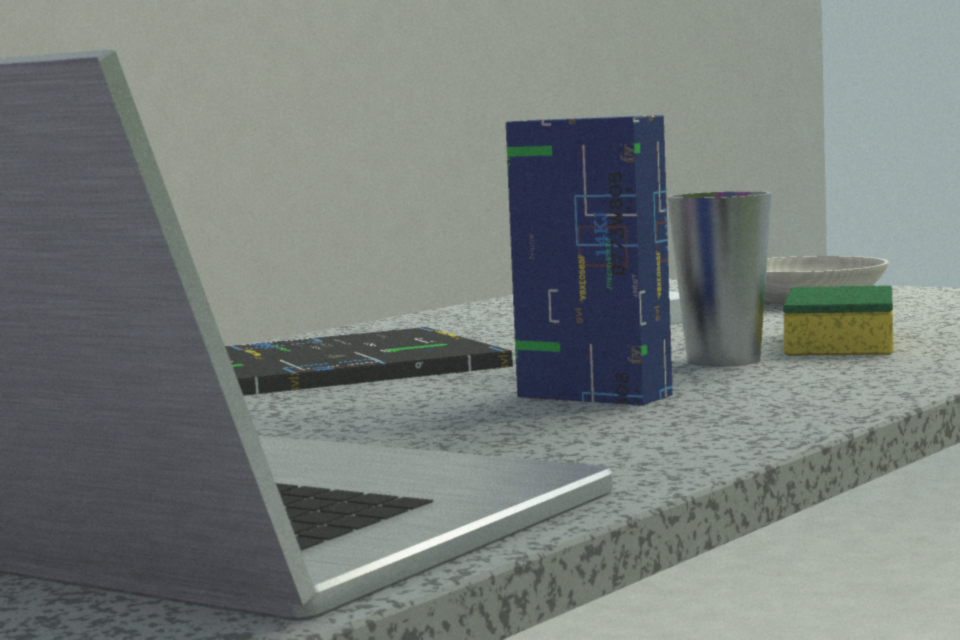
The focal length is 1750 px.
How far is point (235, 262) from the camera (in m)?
4.744
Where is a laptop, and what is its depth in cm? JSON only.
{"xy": [166, 407], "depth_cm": 60.8}
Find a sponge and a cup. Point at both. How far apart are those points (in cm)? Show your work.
Sponge: pixel (838, 321), depth ~ 120.1 cm
Cup: pixel (721, 273), depth ~ 116.5 cm
Offset across the image ~ 9.1 cm
Depth offset = 120.1 - 116.5 = 3.6 cm
Straight-line distance = sqrt(offset across the image**2 + depth offset**2) = sqrt(9.1**2 + 3.6**2) = 9.8 cm
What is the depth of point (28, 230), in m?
0.596
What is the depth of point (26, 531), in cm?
69.4
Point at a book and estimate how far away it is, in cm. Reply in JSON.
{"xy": [359, 359], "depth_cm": 120.9}
